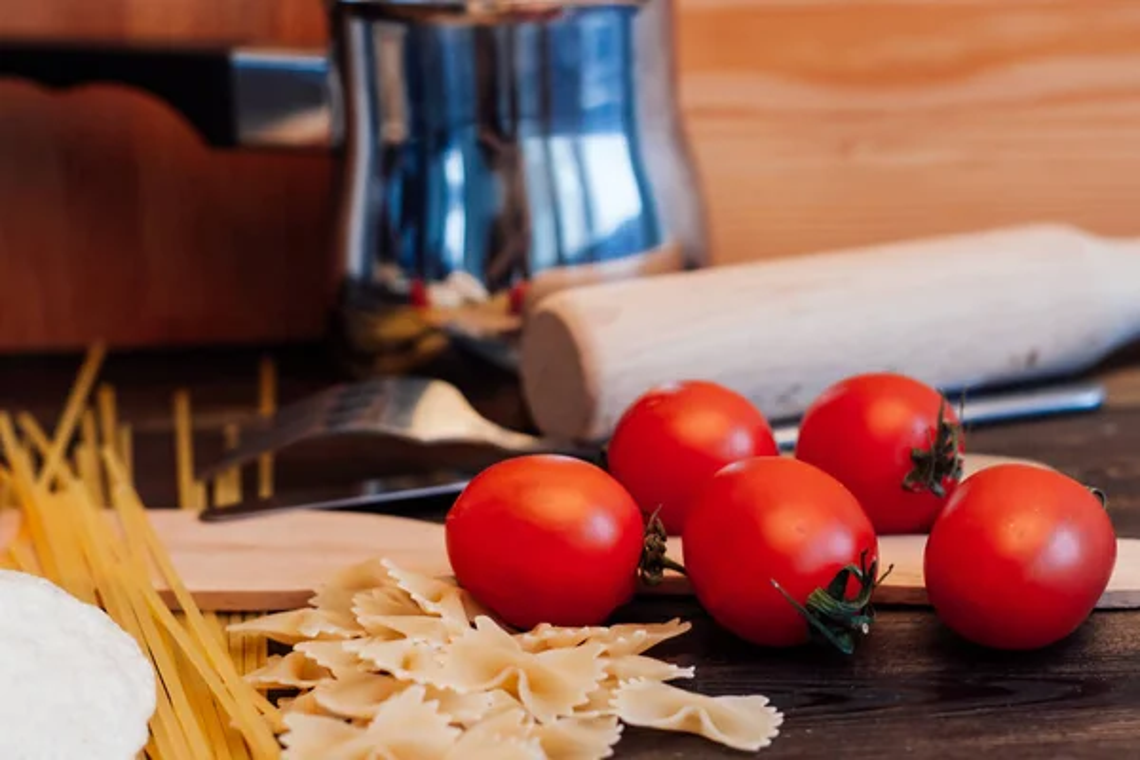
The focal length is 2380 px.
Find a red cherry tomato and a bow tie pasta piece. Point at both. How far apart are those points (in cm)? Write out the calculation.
Red cherry tomato: at (779, 551), depth ~ 46.0 cm
Bow tie pasta piece: at (700, 713), depth ~ 43.9 cm
Gap in the image plane ~ 3.3 cm
Depth gap = 46.0 - 43.9 = 2.1 cm
Distance = sqrt(gap in the image plane**2 + depth gap**2) = sqrt(3.3**2 + 2.1**2) = 3.9 cm
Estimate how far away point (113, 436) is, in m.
0.61
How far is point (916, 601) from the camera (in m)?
0.49
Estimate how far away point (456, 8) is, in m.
0.59
